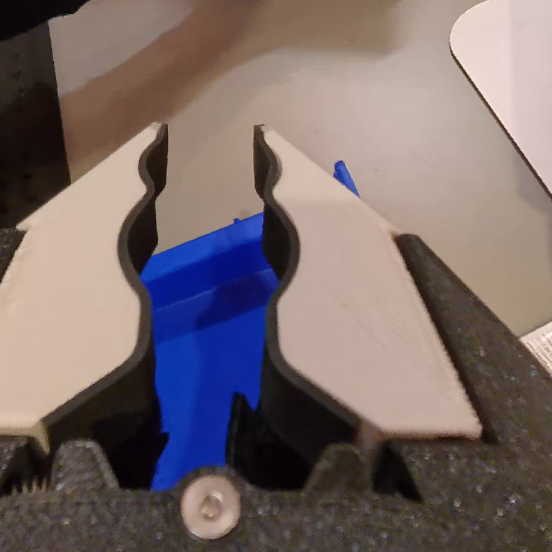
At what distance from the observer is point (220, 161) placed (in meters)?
0.365

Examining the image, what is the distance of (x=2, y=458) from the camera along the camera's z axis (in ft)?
0.198

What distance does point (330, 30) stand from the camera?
368mm

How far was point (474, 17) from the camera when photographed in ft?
1.121

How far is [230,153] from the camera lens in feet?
1.199

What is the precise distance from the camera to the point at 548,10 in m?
0.331

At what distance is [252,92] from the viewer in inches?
14.66

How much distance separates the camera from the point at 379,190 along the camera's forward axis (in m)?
0.335

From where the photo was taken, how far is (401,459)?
68mm

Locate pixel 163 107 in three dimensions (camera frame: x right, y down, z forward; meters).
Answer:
(-0.093, -0.139, 0.387)
